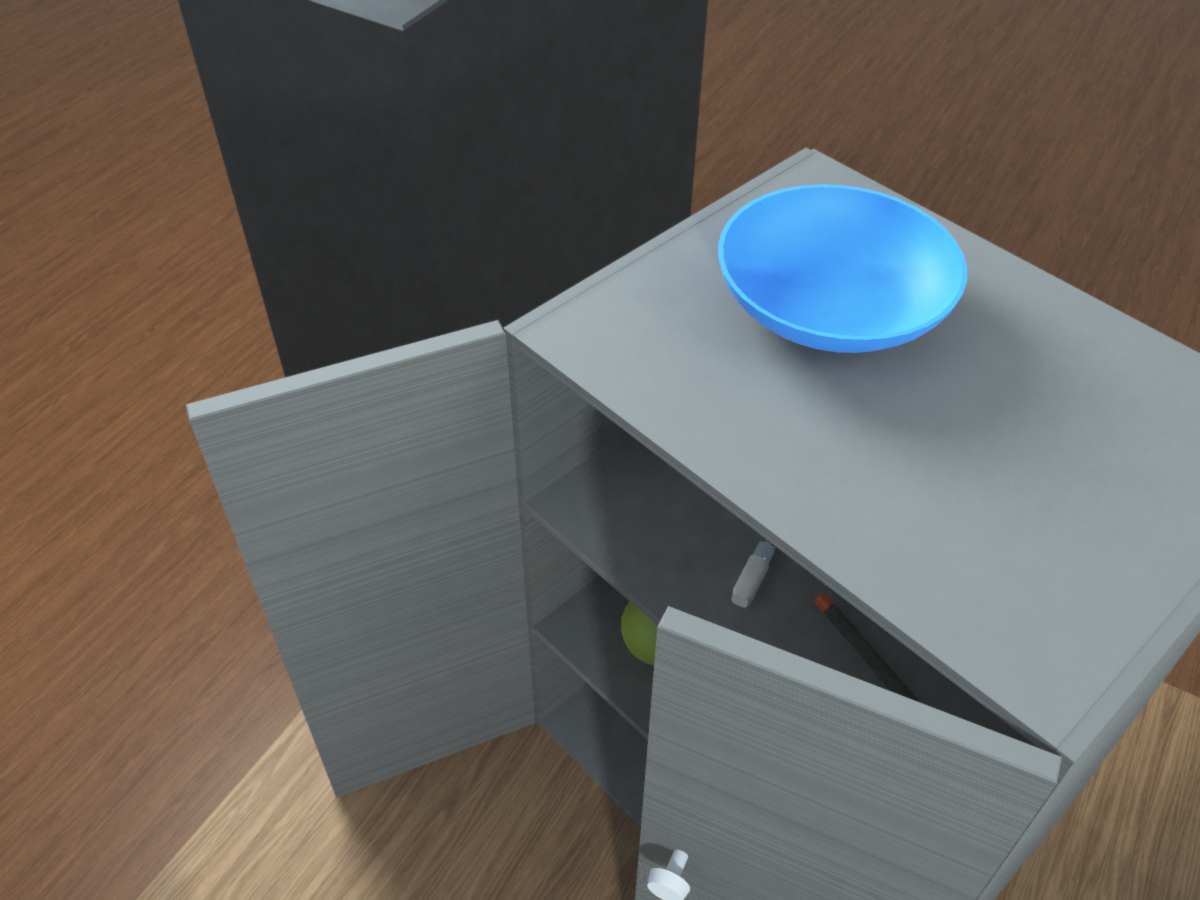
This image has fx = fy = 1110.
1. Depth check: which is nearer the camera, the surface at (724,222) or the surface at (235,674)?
the surface at (724,222)
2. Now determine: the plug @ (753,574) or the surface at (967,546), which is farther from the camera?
the plug @ (753,574)
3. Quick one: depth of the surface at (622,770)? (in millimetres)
1022 mm
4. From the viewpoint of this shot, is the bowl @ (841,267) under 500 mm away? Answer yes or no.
no
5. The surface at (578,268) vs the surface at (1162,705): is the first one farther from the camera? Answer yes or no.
yes
